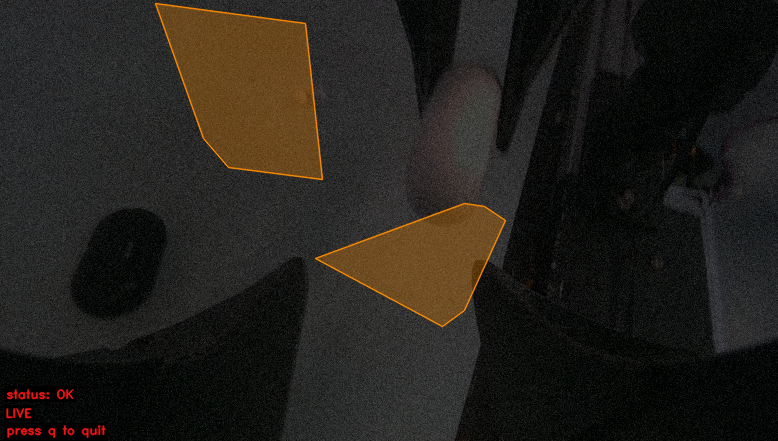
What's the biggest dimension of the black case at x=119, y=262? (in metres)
approximately 0.064 m

